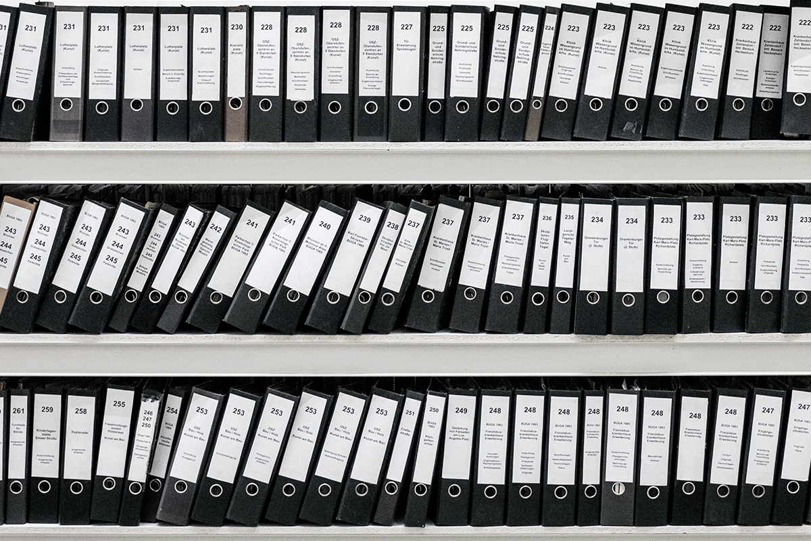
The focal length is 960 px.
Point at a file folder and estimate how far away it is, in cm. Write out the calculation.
Pixel: (511, 265)
Edge pixels: (501, 332), (522, 197)
Apparent size = sqrt((522 - 501)^2 + (332 - 197)^2) = 137 px
Actual size ≈ 31.8 cm
Depth = focal length * actual size / apparent size = 960 * 31.8 / 137 = 222.8 cm
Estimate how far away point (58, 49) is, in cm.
216.4
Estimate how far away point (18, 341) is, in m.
2.185
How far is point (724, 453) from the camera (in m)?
2.250
